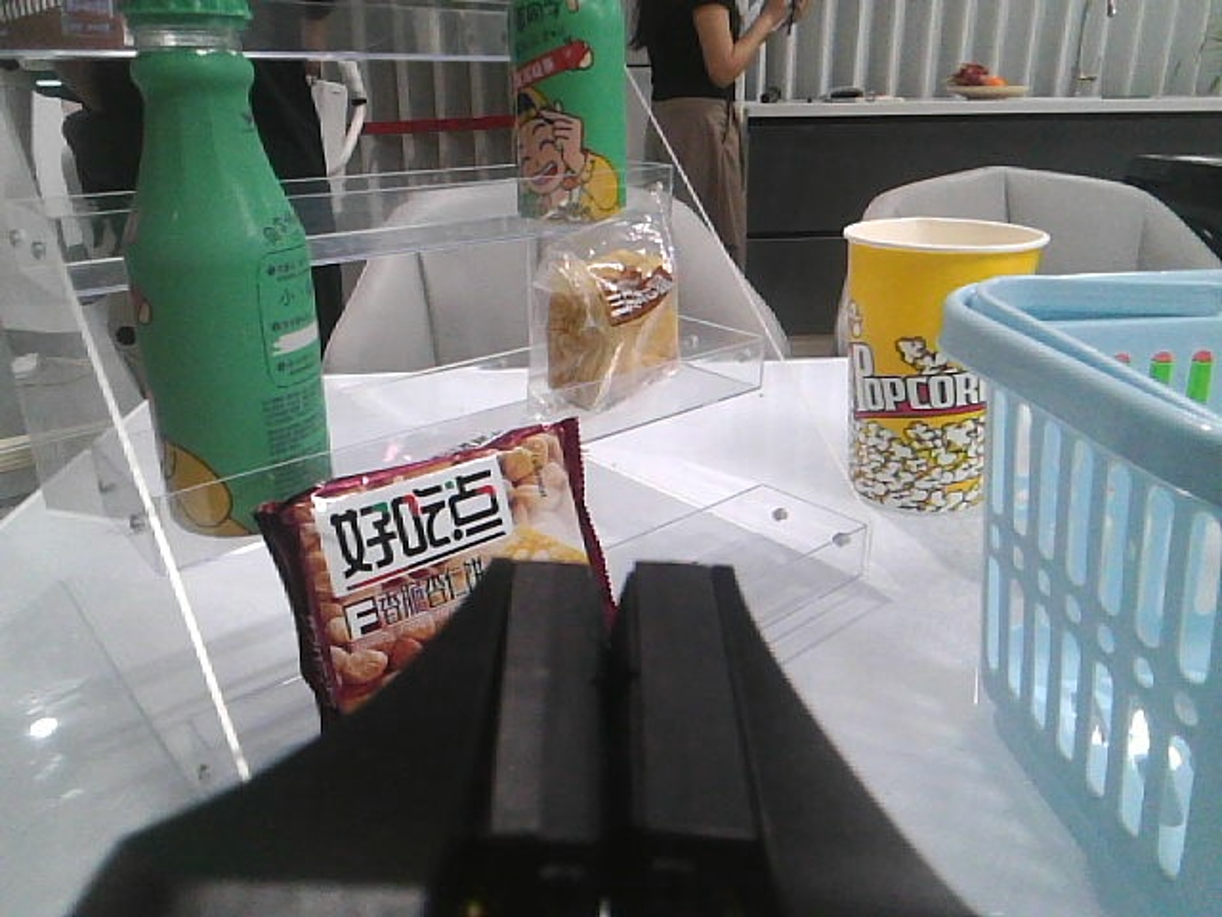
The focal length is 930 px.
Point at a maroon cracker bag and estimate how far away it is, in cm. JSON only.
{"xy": [379, 553], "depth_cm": 35.2}
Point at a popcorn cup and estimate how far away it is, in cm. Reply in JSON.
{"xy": [913, 402], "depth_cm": 58.7}
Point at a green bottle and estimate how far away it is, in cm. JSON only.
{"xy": [218, 256], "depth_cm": 33.6}
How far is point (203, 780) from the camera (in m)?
0.39
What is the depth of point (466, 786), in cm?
7.3
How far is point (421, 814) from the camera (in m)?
0.07
